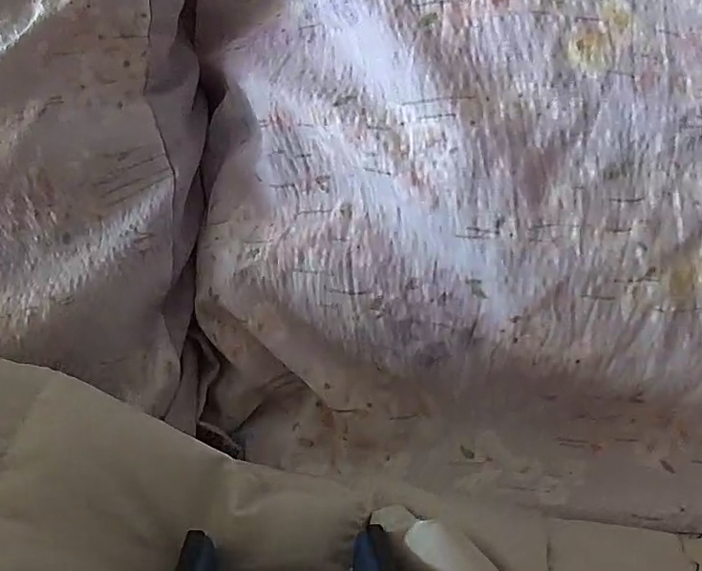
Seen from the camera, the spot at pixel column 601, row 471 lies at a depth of 6.2 inches.
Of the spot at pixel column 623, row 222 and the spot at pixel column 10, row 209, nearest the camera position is the spot at pixel column 623, row 222.
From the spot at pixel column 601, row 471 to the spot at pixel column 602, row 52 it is 4.5 inches.
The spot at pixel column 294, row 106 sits 6.6 inches from the camera.
